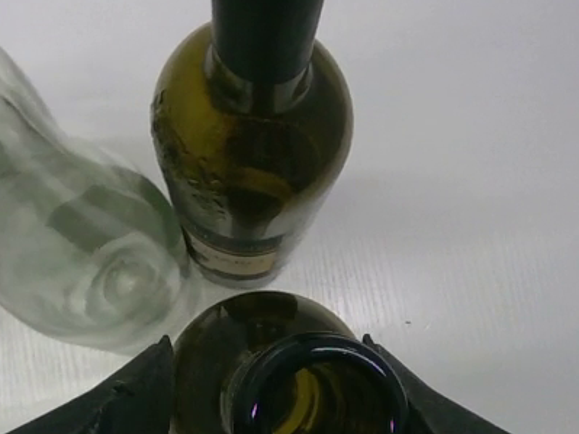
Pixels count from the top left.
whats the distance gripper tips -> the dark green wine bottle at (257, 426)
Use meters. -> 0.047
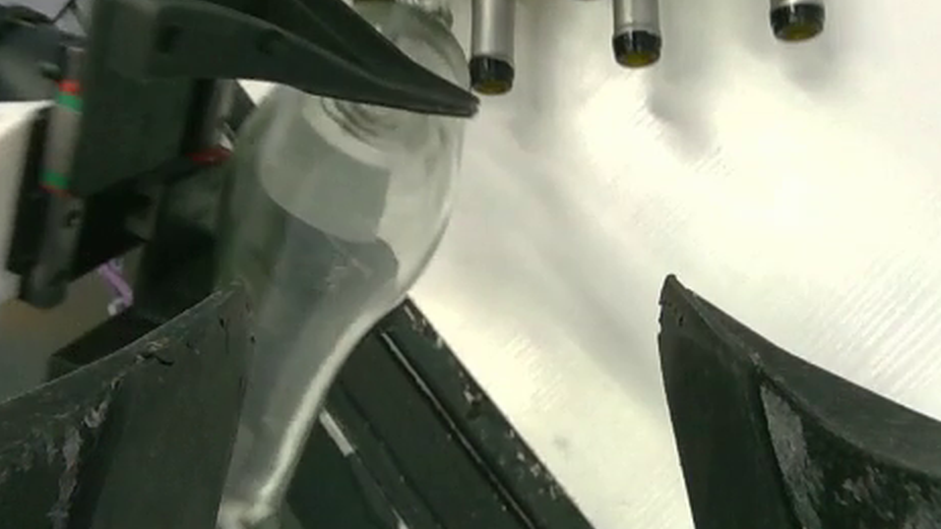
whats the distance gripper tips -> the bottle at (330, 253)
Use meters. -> 0.126
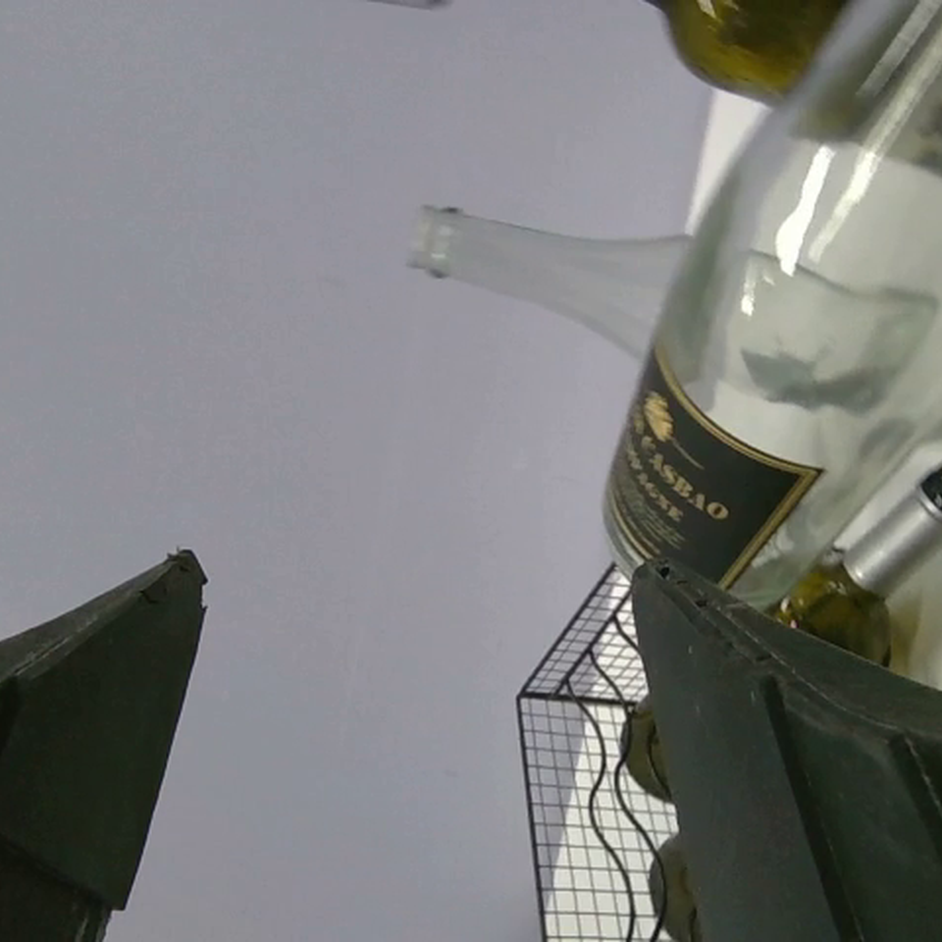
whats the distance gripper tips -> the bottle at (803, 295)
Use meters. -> 0.122
